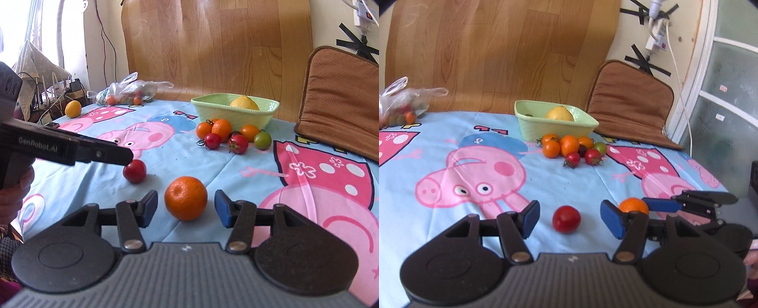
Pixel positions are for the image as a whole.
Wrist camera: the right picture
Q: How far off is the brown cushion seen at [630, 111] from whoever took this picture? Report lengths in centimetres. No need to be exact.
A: 60 centimetres.
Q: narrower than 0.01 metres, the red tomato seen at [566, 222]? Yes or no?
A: No.
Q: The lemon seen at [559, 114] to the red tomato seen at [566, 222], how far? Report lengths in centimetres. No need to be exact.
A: 25 centimetres.
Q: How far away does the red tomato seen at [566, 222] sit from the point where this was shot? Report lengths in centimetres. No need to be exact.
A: 17 centimetres.
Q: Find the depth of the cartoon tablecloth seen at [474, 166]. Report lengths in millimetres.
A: 231 millimetres.
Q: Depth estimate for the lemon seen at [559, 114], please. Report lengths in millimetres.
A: 365 millimetres.
